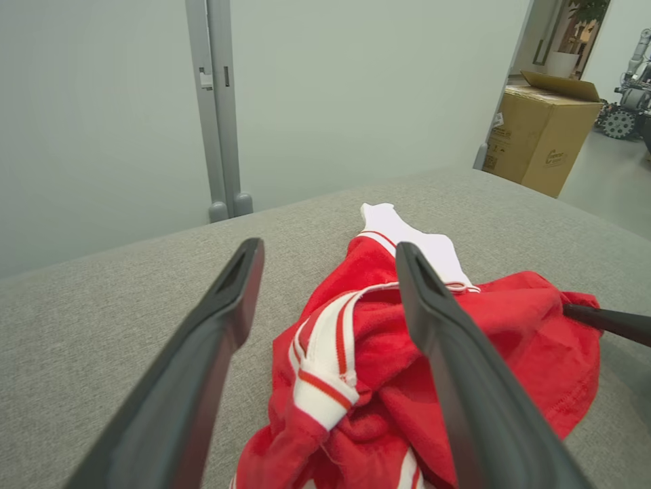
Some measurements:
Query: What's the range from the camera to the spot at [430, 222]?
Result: 40 cm
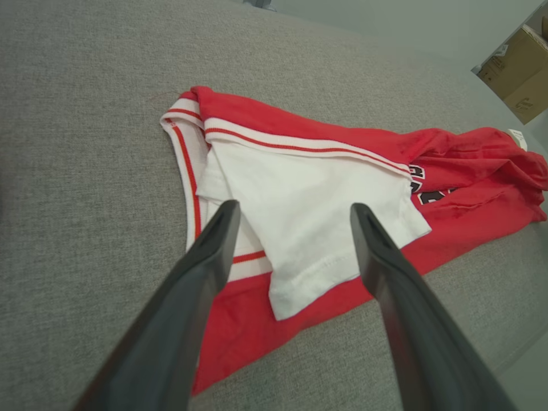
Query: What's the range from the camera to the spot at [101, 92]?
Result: 17 cm
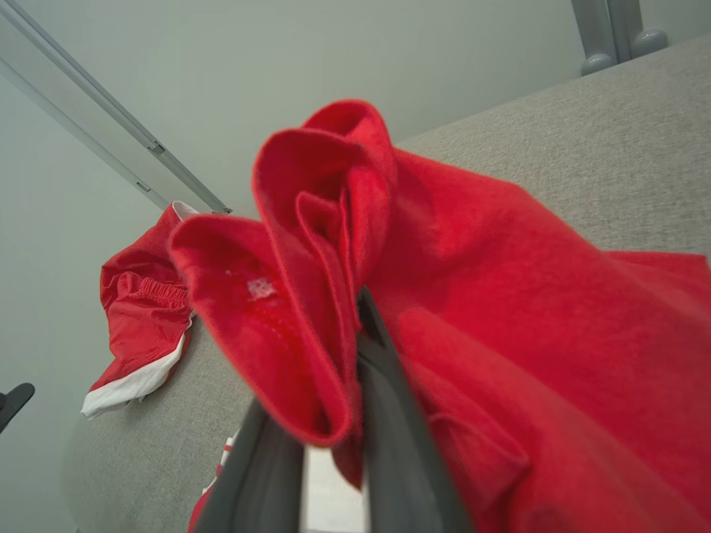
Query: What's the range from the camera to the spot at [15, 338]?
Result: 62 cm
